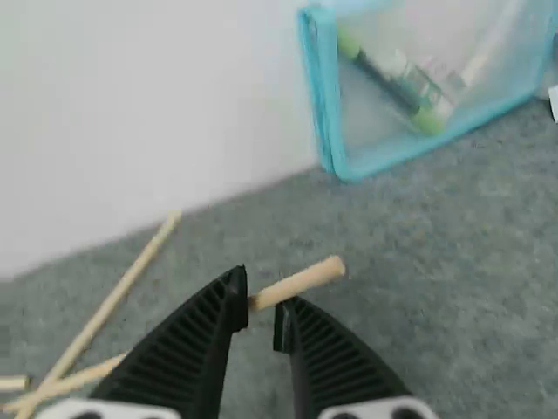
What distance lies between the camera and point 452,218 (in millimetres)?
242

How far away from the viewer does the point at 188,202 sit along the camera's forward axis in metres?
0.282

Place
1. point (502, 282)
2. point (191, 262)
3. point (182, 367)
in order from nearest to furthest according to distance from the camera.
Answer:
1. point (182, 367)
2. point (502, 282)
3. point (191, 262)

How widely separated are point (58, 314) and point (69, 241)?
0.055 metres

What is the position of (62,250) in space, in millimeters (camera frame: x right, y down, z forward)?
(-151, 27, 265)

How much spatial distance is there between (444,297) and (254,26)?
184mm

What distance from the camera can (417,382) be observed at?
181 millimetres

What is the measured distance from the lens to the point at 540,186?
252 millimetres

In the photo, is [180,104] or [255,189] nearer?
[180,104]

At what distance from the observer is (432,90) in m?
0.283

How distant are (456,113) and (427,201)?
8.8 centimetres

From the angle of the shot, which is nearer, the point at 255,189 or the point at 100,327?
the point at 100,327

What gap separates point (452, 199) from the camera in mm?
253

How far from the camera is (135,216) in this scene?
0.272 m

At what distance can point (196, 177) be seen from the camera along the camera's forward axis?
271mm

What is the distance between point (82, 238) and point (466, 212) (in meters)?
0.251

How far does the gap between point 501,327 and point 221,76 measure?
20.4cm

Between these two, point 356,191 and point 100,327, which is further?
point 356,191

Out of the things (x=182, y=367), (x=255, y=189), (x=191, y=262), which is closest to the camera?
(x=182, y=367)

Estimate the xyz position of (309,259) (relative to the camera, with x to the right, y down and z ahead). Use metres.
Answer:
(0.013, 0.030, 0.235)

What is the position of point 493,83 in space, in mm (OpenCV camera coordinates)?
(158, -98, 304)

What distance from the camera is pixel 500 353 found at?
0.185 metres
